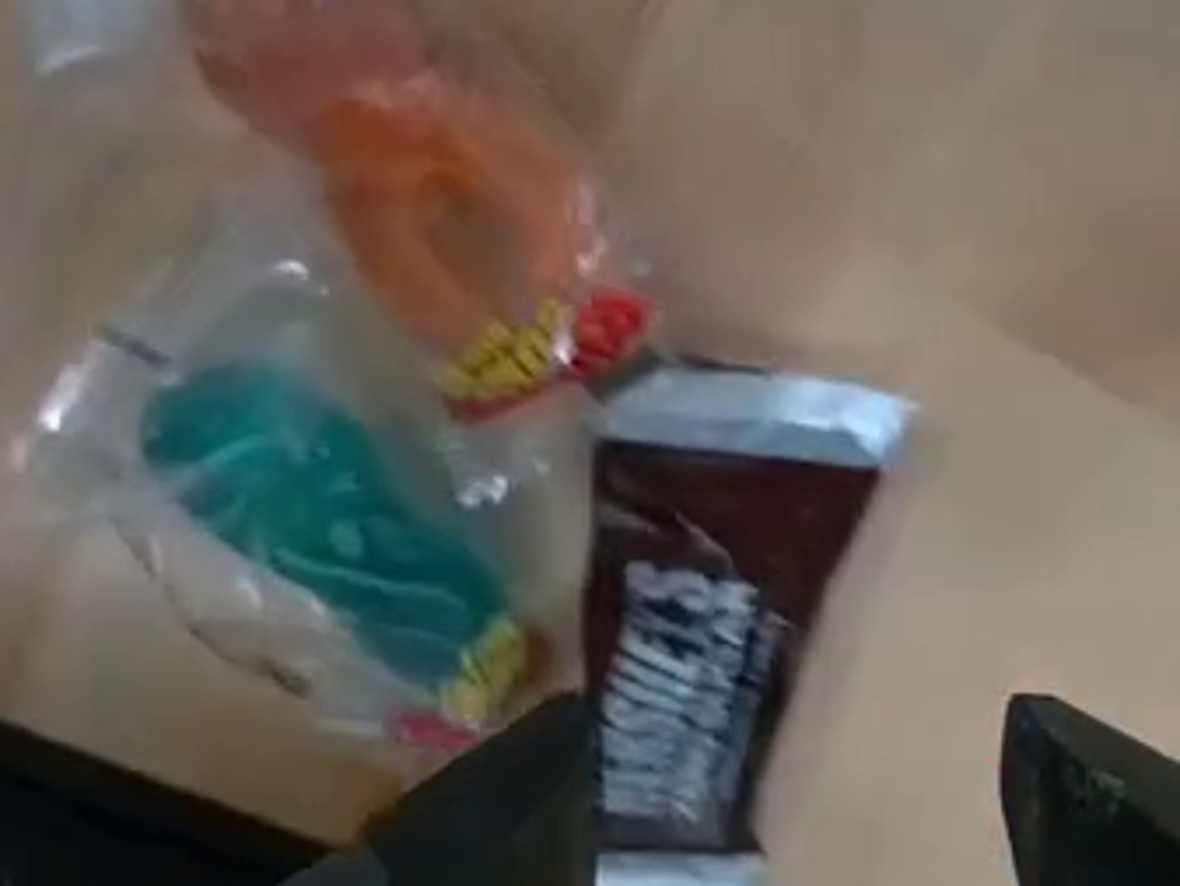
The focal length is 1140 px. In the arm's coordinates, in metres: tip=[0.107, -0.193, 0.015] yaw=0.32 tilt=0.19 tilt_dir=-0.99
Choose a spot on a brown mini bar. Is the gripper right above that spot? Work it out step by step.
Brown mini bar: at (698, 649)
Where the gripper would land: (787, 608)
Error right in the picture ≈ -0.010 m
Error up in the picture ≈ -0.005 m
Picture right, in the arm's axes = (cos(yaw), sin(yaw)) = (cos(0.32), sin(0.32)) = (0.949, 0.315)
Picture up, in the arm's axes = (-sin(yaw), cos(yaw)) = (-0.315, 0.949)
Move = error right · picture right + error up · picture up = -0.010 · (0.949, 0.315) + (-0.005) · (-0.315, 0.949) = (-0.008, -0.008) m
Target = tip + move = (0.107, -0.193) + (-0.008, -0.008) = (0.099, -0.201) m
Distance to move = √((-0.008)² + (-0.008)²) = 0.011 m
Lined up (within 0.02 m)? 0.011 < 0.02, so yes
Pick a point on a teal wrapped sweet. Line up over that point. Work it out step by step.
Teal wrapped sweet: at (302, 523)
Where the gripper would land: (787, 608)
Error right in the picture ≈ -0.051 m
Error up in the picture ≈ 0.015 m
Picture right, in the arm's axes = (cos(yaw), sin(yaw)) = (cos(0.32), sin(0.32)) = (0.949, 0.315)
Picture up, in the arm's axes = (-sin(yaw), cos(yaw)) = (-0.315, 0.949)
Move = error right · picture right + error up · picture up = -0.051 · (0.949, 0.315) + 0.015 · (-0.315, 0.949) = (-0.053, -0.002) m
Target = tip + move = (0.107, -0.193) + (-0.053, -0.002) = (0.054, -0.195) m
Distance to move = √((-0.053)² + (-0.002)²) = 0.053 m
Lined up already (within 0.02 m)? 0.053 ≥ 0.02, so no
